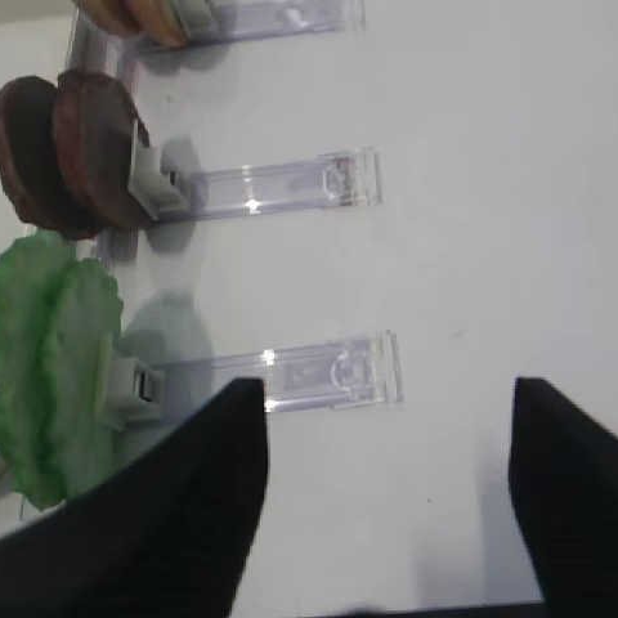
**Along the approach direction, how far must the gripper still advance to reach the lettuce at (45, 359)?**
11.3 cm

**What's the sideways correction so the jaws line up with the lettuce at (45, 359)?**
left by 13.1 cm

